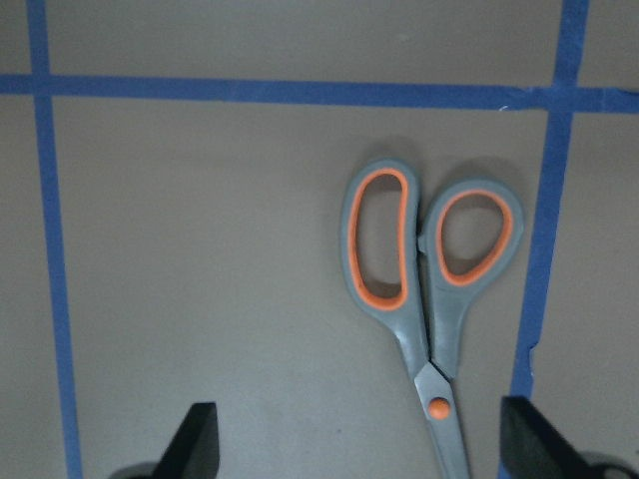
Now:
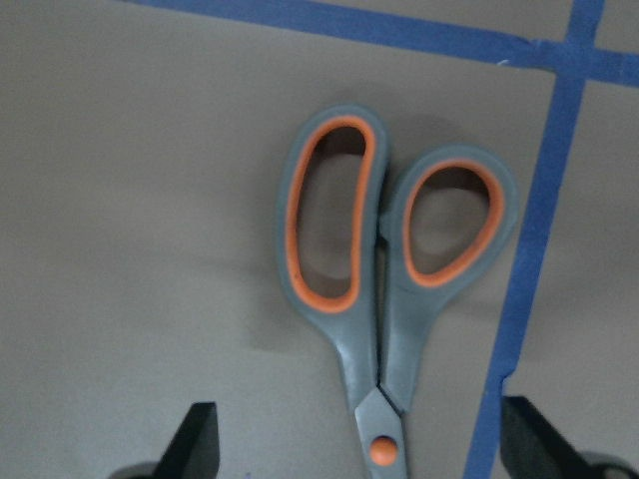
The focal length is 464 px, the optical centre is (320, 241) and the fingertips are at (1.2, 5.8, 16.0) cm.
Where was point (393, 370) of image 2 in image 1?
[440, 349]
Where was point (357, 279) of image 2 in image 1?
[406, 285]
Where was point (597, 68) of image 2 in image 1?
[582, 102]
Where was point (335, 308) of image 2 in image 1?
[391, 307]
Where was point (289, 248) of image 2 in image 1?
[352, 266]
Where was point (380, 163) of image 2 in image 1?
[414, 200]
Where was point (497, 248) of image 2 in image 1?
[511, 253]
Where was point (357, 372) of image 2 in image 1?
[413, 352]
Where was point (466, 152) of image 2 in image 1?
[479, 184]
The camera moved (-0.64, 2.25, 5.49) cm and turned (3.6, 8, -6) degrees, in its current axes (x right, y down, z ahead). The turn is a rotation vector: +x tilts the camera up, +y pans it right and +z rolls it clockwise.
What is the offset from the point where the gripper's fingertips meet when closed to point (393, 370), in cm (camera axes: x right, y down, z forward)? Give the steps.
Match in image 1: (440, 349)
Lens distortion: small
With the camera's turn undone = (440, 349) rotated by (-3.6, -8, 6) degrees = (361, 386)
Shift in x = 361 − 393 = -32 px
Pixels from centre = 361 − 320 = 41 px
Depth = (focal length × move right − pixels from centre × move ahead) / shift = (464 × (-0.64) − 41 × 5.49) / (-32) = (-296.96 − 225.09) / (-32) = -522.05 / (-32) = 16.3 cm
Right of the camera = (x − centre x) × depth / focal length = (393 − 320) × 16.3 / 464 = 2.6 cm
Down from the camera = (y − centre y) × depth / focal length = (370 − 241) × 16.3 / 464 = 4.5 cm
Offset = (right, down, depth) − fingertips = (2.6, 4.5, 16.3) − (1.2, 5.8, 16.0) = (1.4, -1.3, 0.3) cm
Between the fingers? maybe
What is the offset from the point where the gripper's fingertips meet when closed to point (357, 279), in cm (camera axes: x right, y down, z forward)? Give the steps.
Match in image 1: (406, 285)
Lens distortion: small
With the camera's turn undone = (406, 285) rotated by (-3.6, -8, 6) degrees = (334, 319)
Shift in y = 319 − 279 = 40 px
Pixels from centre = 319 − 241 = 78 px
Depth = (focal length × move down − pixels from centre × move ahead) / shift = (464 × 2.25 − 78 × 5.49) / 40 = (1044 − 428.22) / 40 = 615.78 / 40 = 15.4 cm
Right of the camera = (x − centre x) × depth / focal length = (357 − 320) × 15.4 / 464 = 1.2 cm
Down from the camera = (y − centre y) × depth / focal length = (279 − 241) × 15.4 / 464 = 1.3 cm
Offset = (right, down, depth) − fingertips = (1.2, 1.3, 15.4) − (1.2, 5.8, 16.0) = (0.0, -4.5, -0.6) cm
Between the fingers? no
